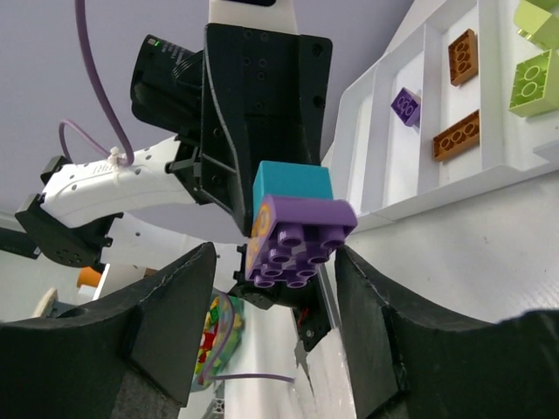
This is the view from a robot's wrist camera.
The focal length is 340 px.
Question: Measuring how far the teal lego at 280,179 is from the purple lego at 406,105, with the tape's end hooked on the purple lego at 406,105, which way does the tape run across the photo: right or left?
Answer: left

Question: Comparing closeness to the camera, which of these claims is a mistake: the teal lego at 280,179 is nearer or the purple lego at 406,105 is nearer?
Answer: the purple lego is nearer

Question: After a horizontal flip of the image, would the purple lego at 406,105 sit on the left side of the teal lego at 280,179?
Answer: yes

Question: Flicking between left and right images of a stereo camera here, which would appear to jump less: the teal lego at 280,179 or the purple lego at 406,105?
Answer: the purple lego

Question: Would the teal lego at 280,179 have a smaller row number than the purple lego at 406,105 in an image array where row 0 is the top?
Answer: no

